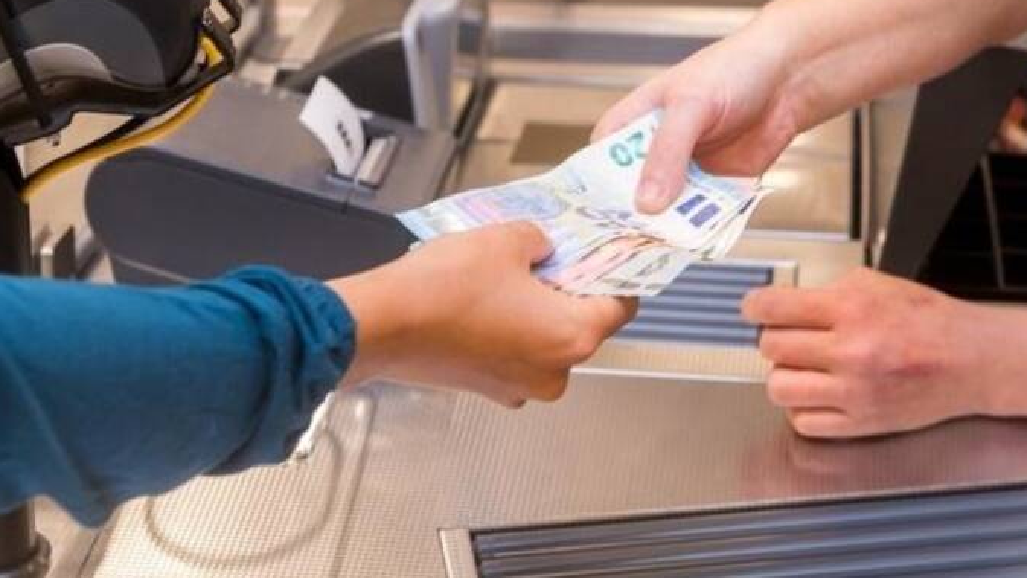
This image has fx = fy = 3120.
Hey, which is nearer the camera, the cable seen at x=125, y=134 or the receipt printer seen at x=261, y=194? Tell me briefly. Looks like the cable.
need distance the receipt printer seen at x=261, y=194 to the cable seen at x=125, y=134
Tell me briefly. That's roughly 0.31 metres.
